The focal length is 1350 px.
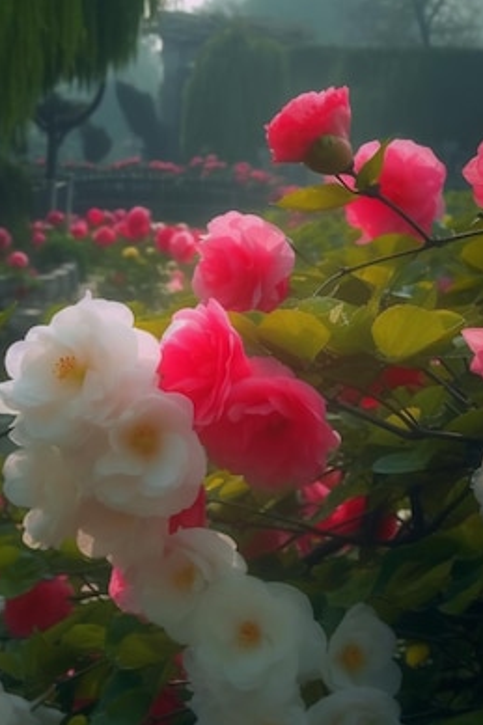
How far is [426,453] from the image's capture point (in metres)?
1.17

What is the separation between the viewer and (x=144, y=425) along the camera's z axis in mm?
1092

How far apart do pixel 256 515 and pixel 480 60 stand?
3299cm

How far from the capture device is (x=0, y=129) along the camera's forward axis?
31.7 ft

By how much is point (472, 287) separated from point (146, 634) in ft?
1.78

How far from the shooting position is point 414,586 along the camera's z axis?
1.15 meters

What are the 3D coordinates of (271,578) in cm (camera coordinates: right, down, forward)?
(3, 22, 138)

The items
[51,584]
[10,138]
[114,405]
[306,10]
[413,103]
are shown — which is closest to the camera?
[114,405]

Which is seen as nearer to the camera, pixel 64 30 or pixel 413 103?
pixel 64 30

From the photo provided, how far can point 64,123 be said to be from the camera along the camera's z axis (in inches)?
754

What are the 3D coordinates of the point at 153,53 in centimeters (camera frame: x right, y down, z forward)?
(-514, -1813, 7913)

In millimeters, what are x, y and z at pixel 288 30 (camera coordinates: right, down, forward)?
(1322, -9443, 38579)

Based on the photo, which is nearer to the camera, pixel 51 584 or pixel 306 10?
pixel 51 584

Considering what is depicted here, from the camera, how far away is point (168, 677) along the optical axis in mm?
1225

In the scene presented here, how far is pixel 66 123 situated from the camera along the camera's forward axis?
62.8 ft

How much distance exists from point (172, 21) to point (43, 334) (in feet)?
128

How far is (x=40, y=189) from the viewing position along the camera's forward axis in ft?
58.3

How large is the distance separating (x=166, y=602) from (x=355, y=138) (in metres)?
35.7

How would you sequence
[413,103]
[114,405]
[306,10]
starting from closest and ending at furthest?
[114,405] → [413,103] → [306,10]

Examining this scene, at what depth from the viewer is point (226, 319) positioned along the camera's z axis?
1.11 meters

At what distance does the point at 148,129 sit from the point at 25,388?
38037 millimetres

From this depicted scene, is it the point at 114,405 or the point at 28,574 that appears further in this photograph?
the point at 28,574

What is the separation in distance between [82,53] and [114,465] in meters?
12.4
